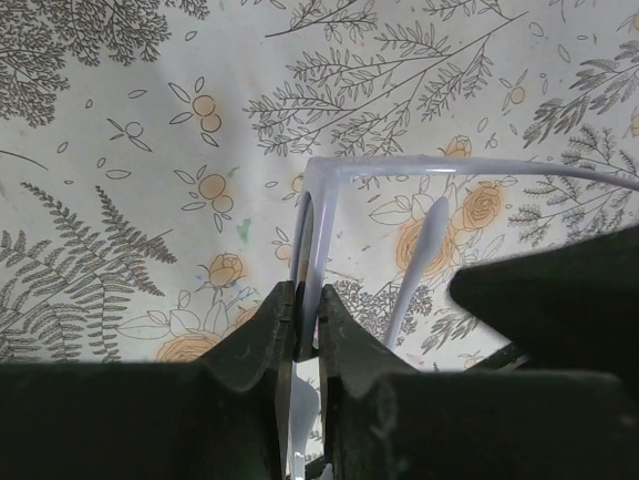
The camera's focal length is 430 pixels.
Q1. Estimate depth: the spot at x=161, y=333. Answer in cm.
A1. I'd say 22.0 cm.

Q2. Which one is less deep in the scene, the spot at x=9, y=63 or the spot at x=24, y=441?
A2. It's the spot at x=24, y=441.

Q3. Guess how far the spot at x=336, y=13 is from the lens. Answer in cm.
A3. Its depth is about 19.2 cm.

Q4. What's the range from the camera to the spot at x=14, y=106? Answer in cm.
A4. 16.5 cm, roughly.

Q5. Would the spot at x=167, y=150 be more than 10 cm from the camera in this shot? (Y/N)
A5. Y.

